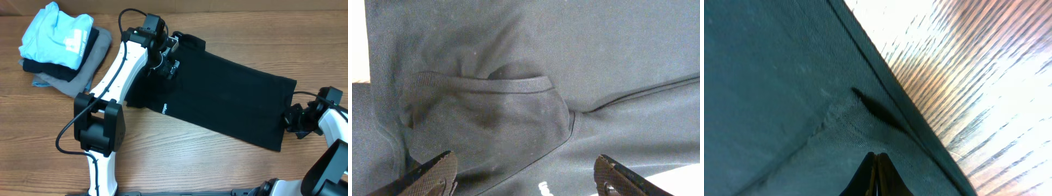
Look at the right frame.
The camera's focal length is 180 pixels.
**Specify the displacement of the fingertips to the dark fabric at (x=785, y=81), resolved along the gripper's left-right, up-down and forward-back axes. [centimetres] Return JSON. Positive means right and up and forward.**
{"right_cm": -6.6, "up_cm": 2.8, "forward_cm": 4.8}

